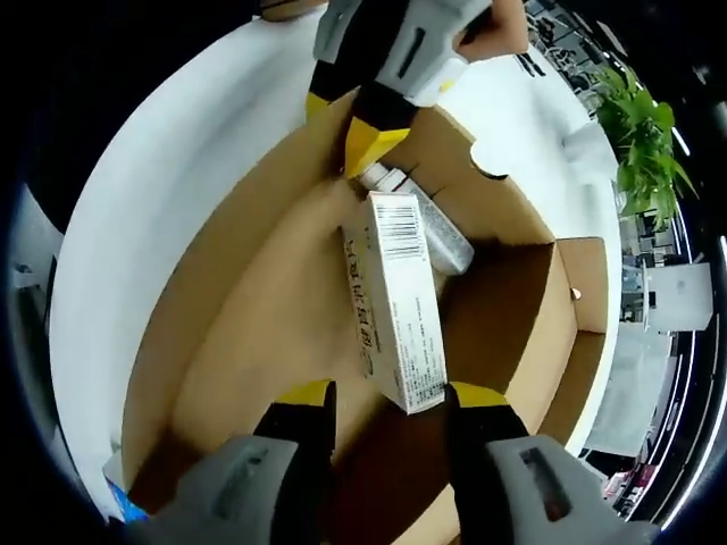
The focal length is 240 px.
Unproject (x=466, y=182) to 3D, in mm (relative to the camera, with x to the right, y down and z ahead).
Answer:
(55, -63, 139)

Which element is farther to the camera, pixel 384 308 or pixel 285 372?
pixel 285 372

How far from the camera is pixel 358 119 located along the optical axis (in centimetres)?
10.0

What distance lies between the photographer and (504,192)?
5.01 inches

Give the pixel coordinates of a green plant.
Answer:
[649, 137]

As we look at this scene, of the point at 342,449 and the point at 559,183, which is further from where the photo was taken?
the point at 559,183

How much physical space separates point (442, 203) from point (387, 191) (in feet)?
0.141

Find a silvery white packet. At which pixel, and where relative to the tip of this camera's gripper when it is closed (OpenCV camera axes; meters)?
[437,233], offset (0.030, -0.088, 0.040)

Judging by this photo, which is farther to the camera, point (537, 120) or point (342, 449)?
point (537, 120)

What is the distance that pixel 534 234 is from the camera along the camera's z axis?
13.9cm

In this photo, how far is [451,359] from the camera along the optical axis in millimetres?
157

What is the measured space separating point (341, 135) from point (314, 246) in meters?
0.077

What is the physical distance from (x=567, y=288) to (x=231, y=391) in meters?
0.272

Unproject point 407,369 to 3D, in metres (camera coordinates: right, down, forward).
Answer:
(0.013, 0.045, 0.113)

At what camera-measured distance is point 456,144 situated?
11.9 cm

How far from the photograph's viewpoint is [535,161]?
299 millimetres

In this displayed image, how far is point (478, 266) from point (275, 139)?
0.647 ft

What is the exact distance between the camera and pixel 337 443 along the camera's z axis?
0.510ft

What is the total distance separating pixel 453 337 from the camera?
0.169 m

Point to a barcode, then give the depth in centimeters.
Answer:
(400, 231), 11.6 centimeters
